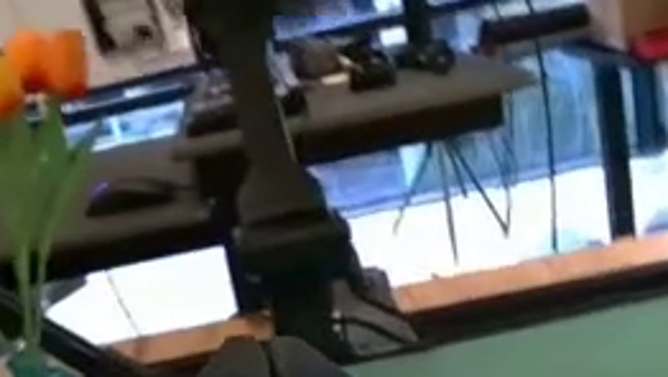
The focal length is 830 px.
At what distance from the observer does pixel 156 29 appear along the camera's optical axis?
1.294 ft

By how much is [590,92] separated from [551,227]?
1.605 feet

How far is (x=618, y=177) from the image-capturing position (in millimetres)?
2872

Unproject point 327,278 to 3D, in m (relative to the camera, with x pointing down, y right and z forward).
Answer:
(0.071, -0.007, 0.659)

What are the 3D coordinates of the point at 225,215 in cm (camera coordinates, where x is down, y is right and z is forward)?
(3.3, -13.7, 102.4)

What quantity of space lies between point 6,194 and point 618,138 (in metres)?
2.575

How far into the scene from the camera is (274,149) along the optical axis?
26.23 inches

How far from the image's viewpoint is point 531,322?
70.6cm

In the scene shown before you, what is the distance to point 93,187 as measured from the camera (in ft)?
3.853

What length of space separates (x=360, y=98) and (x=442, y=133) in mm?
125

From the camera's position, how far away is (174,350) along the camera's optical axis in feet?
2.576

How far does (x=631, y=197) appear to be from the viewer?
2.878 meters

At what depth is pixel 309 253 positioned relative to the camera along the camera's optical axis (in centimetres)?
63.7

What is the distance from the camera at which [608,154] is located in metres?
2.862

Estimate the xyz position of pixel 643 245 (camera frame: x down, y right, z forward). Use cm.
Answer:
(5.3, 27.5, 80.2)

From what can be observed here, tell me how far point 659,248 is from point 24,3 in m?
2.697

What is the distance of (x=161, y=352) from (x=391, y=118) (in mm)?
444

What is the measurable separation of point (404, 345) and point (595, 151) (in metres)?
2.433
